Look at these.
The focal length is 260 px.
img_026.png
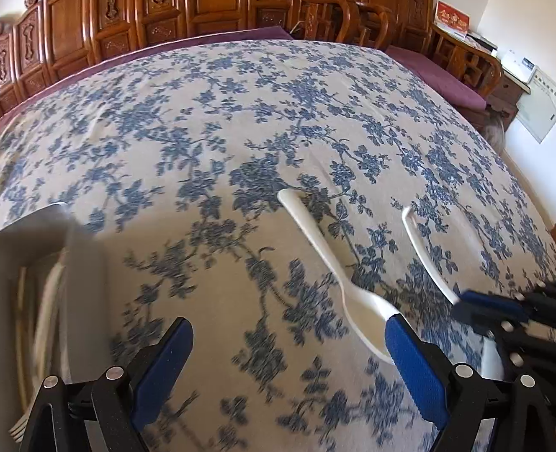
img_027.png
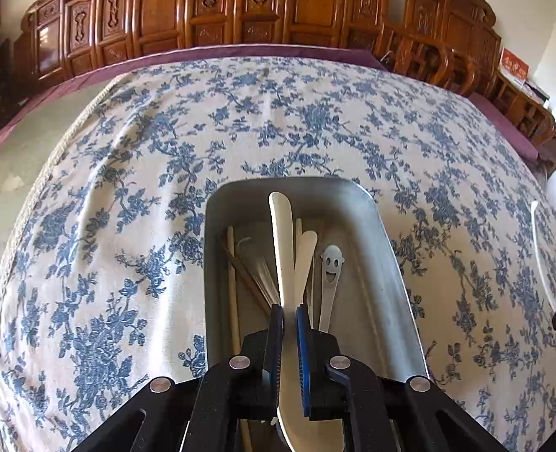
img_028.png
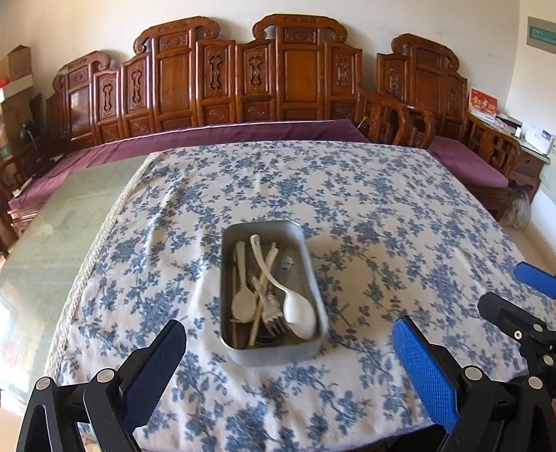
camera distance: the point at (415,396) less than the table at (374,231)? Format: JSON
{"result": true}
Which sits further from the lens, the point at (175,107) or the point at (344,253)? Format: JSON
{"result": "point at (175,107)"}
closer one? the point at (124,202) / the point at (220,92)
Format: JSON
{"result": "point at (124,202)"}
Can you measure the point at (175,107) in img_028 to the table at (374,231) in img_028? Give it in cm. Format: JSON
{"result_cm": 131.8}
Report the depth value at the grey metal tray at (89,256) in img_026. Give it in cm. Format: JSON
{"result_cm": 14.1}
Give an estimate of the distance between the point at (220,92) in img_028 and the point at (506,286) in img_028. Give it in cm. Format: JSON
{"result_cm": 147.5}
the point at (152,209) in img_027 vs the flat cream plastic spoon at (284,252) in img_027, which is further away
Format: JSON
{"result": "point at (152,209) in img_027"}
